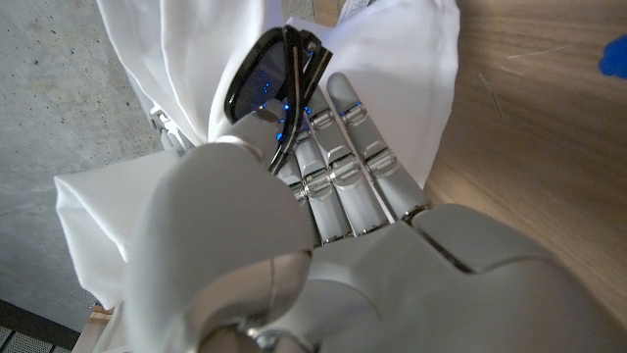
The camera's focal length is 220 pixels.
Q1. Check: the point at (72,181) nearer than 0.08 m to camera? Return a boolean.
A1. false

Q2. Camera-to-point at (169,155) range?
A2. Somewhere near 0.154 m.

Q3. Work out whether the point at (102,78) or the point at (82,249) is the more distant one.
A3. The point at (102,78) is the more distant one.

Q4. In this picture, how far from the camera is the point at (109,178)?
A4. Close to 0.122 m.

